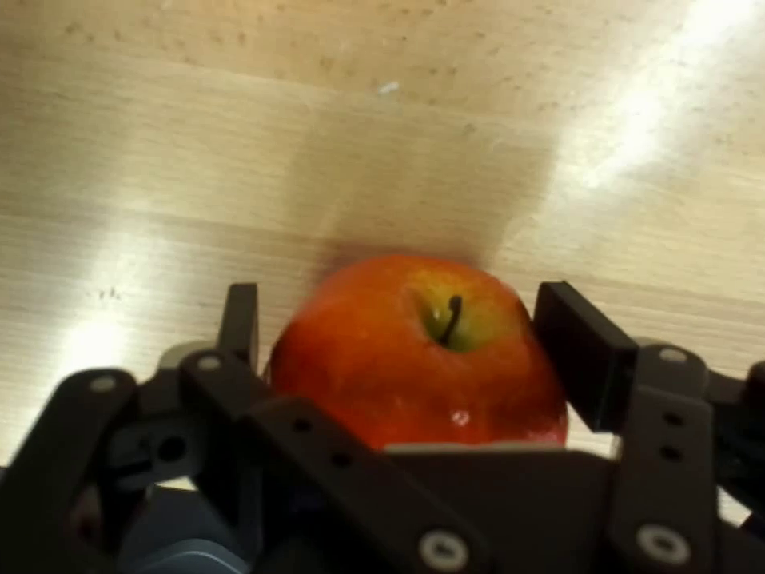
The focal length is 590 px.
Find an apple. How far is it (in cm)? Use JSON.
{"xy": [412, 352], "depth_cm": 13.5}
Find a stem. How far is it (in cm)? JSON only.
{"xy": [456, 311], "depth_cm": 14.9}
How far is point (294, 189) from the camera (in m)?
0.171
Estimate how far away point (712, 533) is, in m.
0.070
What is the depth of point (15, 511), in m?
0.079
